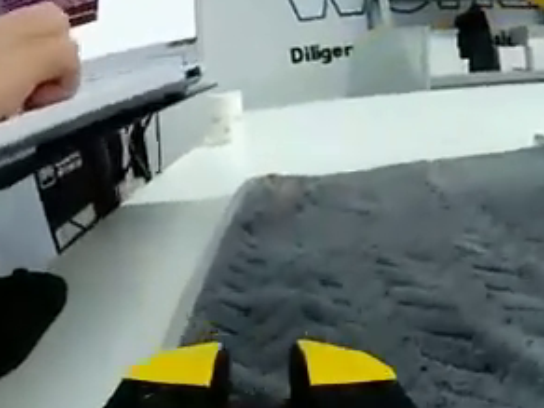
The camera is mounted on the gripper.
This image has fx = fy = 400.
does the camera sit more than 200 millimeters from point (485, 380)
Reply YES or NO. NO
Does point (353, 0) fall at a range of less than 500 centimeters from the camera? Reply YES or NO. YES
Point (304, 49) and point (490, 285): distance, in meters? approximately 2.696 meters
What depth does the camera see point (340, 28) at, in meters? approximately 2.560 meters
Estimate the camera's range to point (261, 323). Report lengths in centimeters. approximately 18.6 centimeters
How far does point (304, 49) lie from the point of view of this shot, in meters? approximately 2.624 meters
